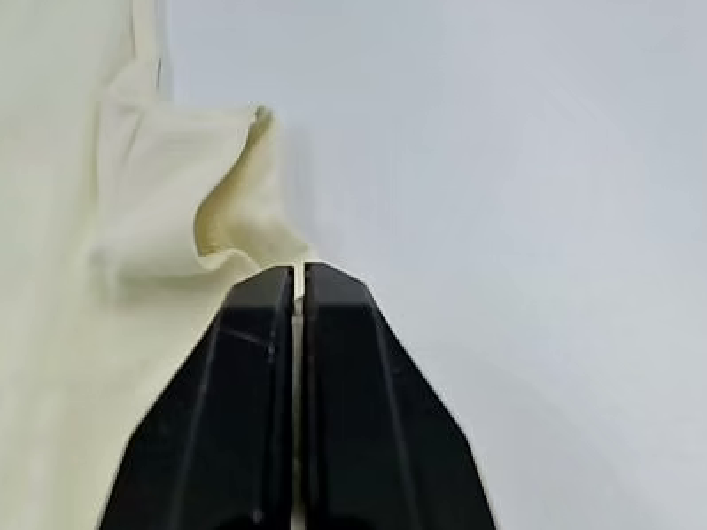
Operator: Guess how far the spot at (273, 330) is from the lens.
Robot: Around 73 mm.
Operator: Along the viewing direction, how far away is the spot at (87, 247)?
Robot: Around 147 mm.
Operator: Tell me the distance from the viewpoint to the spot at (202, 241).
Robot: Around 135 mm.
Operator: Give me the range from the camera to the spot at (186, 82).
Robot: Around 173 mm.
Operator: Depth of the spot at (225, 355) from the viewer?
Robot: Around 68 mm.
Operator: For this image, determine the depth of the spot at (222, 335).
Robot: Around 71 mm.
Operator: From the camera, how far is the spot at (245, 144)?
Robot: Around 141 mm.
